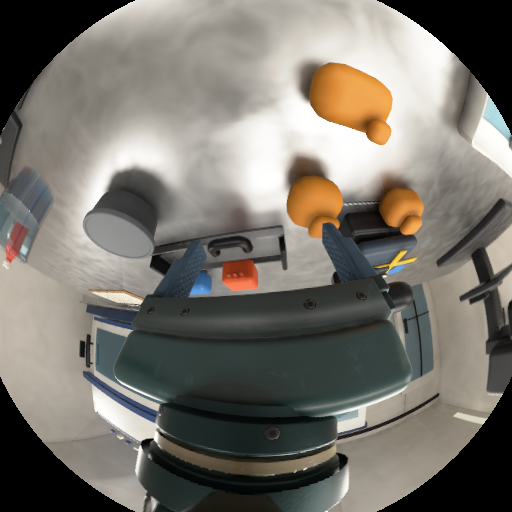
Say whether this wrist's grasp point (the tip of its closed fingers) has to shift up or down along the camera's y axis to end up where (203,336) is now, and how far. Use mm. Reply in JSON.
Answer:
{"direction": "down", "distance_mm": 43}

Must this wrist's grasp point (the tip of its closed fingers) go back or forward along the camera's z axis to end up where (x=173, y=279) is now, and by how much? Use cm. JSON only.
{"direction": "back", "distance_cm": 4.3}

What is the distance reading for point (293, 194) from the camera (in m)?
0.172

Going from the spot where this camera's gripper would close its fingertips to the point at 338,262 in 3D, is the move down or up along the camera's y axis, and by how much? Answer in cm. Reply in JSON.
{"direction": "down", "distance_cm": 1.8}

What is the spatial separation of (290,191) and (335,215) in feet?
0.188

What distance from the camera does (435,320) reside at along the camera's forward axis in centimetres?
178.0

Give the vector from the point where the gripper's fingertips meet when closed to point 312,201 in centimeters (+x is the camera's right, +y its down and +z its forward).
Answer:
(5.3, -4.1, 0.7)

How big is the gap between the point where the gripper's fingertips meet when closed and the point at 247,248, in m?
0.081

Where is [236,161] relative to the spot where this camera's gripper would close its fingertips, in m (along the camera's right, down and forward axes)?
(-0.026, -0.089, 0.013)

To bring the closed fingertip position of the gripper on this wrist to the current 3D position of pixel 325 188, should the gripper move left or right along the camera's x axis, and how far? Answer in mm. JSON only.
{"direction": "right", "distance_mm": 68}

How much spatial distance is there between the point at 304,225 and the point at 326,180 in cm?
5.8

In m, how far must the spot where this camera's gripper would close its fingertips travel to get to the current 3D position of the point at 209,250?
0.107

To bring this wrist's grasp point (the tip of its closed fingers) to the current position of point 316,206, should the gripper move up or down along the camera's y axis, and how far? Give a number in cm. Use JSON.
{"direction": "up", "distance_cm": 3.7}

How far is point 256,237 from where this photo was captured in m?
0.253

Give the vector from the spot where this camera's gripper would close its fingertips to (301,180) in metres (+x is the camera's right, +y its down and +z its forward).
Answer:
(0.045, -0.068, 0.015)

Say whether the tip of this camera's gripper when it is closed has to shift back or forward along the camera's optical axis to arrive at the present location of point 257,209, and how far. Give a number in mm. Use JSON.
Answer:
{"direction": "forward", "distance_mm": 86}

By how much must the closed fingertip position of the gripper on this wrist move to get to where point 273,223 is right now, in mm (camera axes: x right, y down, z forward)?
(24, -38, 116)

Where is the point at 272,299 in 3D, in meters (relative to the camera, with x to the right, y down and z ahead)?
(0.006, 0.017, 0.063)

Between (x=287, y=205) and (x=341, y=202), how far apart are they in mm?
62

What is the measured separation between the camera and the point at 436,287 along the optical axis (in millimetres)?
1869
